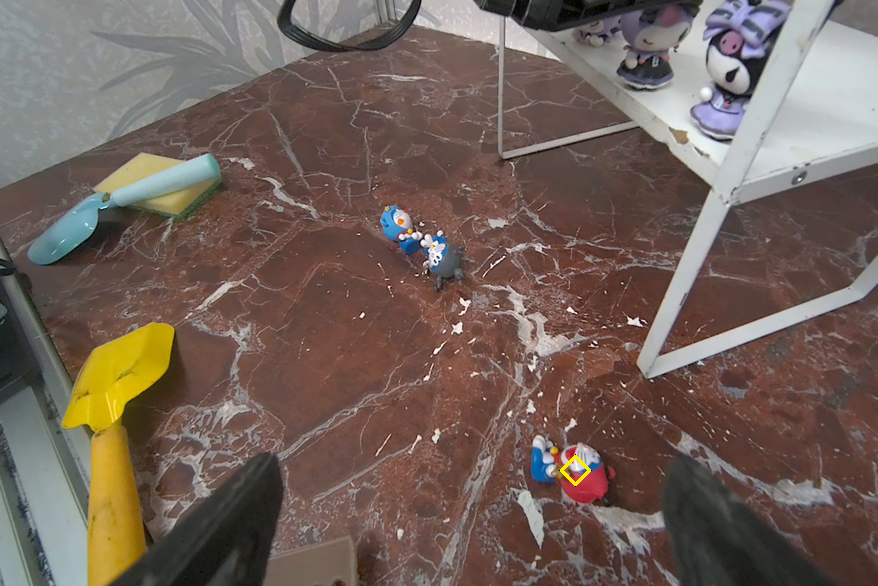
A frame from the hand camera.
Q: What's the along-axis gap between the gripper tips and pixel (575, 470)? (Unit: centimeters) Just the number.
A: 9.0
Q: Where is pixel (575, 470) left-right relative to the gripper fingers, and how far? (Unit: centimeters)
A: right 6.5
